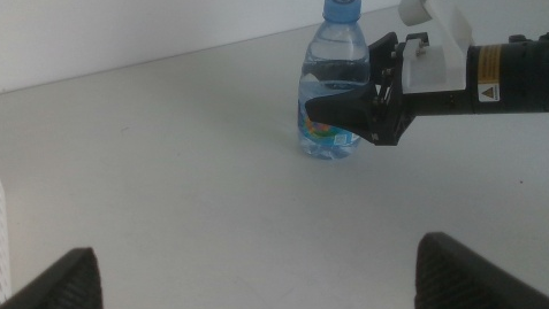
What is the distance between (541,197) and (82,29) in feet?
1.738

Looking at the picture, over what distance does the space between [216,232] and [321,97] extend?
0.521 ft

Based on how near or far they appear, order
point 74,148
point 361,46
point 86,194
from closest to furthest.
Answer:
point 361,46
point 86,194
point 74,148

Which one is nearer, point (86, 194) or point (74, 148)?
point (86, 194)

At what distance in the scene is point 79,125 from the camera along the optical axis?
59.0 cm

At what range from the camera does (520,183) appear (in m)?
0.533

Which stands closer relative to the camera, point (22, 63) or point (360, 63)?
point (360, 63)

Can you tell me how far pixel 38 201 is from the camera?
50.5cm

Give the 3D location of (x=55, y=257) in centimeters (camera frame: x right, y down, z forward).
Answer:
(-19.4, 9.2, 45.8)

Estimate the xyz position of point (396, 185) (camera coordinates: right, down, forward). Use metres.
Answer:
(0.121, 0.031, 0.529)

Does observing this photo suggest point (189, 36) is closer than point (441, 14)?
No

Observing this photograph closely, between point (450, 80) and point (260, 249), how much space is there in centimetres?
21.4

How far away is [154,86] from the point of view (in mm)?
646

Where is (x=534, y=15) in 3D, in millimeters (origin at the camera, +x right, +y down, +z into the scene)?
(374, -201, 771)

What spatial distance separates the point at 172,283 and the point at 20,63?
0.349 m

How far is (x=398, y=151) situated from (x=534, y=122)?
164mm

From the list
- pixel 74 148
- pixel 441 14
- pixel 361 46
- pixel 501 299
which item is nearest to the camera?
pixel 501 299

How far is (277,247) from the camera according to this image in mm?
472

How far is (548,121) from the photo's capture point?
1.973ft

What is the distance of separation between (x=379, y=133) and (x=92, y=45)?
0.378 m

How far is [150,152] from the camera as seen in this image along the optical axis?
0.558 metres

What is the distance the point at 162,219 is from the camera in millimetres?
492

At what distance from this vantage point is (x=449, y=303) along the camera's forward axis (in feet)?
0.344
